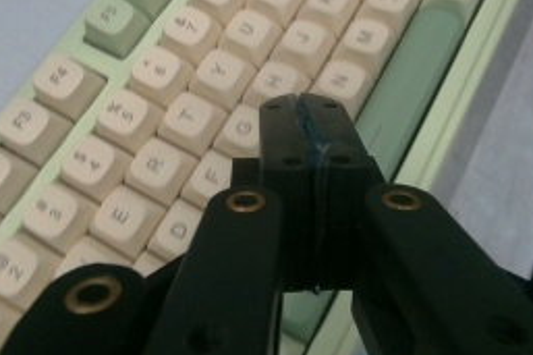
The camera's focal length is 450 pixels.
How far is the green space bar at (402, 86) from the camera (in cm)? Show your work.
Real size ~ 1.7 cm
Endpoints: (382, 76), (430, 100)
Size in the image = sqrt((430 - 382)**2 + (100 - 76)**2) = 54 px
Depth = focal length * real size / size in the image = 450 * 1.7 / 54 = 14.2 cm
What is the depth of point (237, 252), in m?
0.067
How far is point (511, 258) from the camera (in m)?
0.145
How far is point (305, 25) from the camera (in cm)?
15.5
